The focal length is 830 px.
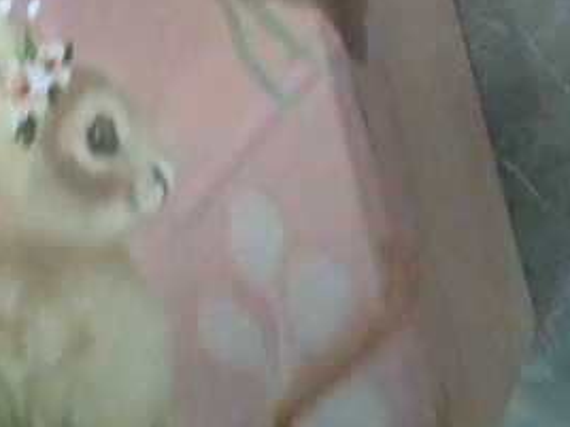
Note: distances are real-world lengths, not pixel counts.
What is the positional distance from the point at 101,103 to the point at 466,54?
87mm

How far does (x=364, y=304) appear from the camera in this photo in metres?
0.080

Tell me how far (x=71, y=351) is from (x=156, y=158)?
2.5 cm

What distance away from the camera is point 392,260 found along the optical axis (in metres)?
0.079

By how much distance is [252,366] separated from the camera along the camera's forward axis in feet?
0.279

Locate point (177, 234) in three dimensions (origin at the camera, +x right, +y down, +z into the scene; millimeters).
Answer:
(-11, 2, 86)

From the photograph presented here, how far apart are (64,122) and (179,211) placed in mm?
17

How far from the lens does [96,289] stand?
0.298ft

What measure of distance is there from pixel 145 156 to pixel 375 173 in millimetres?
24

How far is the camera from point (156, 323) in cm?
8.9

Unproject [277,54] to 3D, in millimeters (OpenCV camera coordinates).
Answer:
(-1, -15, 79)

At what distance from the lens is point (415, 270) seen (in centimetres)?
8.2

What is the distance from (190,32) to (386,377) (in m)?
0.039

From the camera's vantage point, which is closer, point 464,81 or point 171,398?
point 171,398

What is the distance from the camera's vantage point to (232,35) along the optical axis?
0.081 metres

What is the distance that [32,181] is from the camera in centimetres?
9.2

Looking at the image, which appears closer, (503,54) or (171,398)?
(171,398)

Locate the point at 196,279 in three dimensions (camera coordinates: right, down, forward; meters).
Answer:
(-0.009, 0.007, 0.086)

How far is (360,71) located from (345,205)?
1.3cm

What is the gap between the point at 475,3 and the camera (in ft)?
0.501
